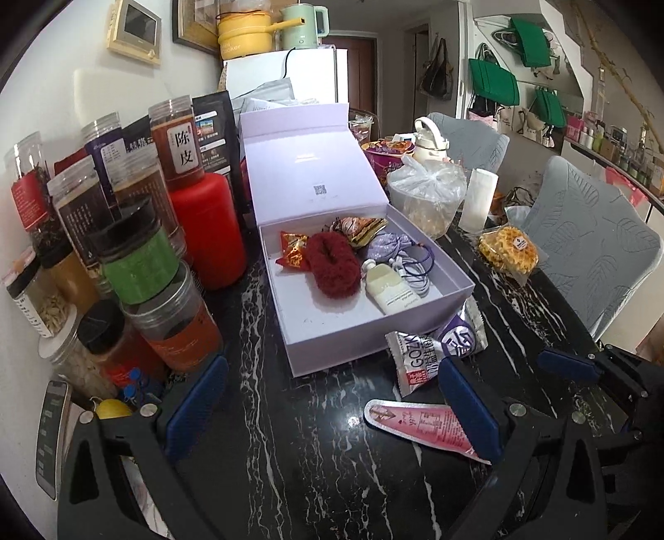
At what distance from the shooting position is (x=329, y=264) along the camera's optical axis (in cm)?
30.9

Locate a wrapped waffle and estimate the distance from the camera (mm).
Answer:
[508,249], 333 mm

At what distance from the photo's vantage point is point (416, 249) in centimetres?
36.1

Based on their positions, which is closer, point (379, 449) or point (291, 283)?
point (379, 449)

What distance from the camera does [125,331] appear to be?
18.7cm

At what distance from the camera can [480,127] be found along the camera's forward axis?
0.65 meters

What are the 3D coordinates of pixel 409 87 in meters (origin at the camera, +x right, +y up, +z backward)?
(0.966, 2.379, -2.348)

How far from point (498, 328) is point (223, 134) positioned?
0.50 m

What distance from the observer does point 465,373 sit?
8.8cm

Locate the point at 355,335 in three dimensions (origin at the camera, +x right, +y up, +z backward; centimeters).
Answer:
(2.4, -5.2, -23.8)

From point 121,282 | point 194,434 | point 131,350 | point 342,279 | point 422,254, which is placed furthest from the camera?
point 422,254

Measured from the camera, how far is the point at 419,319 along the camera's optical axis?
0.853 feet

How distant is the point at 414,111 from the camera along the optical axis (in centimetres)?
247.7

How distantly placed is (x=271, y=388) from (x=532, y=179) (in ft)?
7.67

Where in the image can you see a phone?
(52,436)

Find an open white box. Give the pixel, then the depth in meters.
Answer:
[357,328], 0.232 meters

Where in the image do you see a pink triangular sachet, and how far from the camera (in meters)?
(419, 424), 0.199 meters

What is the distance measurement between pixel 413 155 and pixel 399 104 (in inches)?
118.66

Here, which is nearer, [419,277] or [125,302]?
[125,302]

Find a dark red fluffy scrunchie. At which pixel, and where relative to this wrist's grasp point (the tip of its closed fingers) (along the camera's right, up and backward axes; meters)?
(332, 264), offset (0.003, 0.055, -0.181)

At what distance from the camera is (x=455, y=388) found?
0.291 ft

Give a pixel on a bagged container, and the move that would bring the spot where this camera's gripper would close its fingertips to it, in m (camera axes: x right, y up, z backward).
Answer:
(428, 195), offset (0.157, 0.172, -0.242)

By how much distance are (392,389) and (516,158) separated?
2434mm
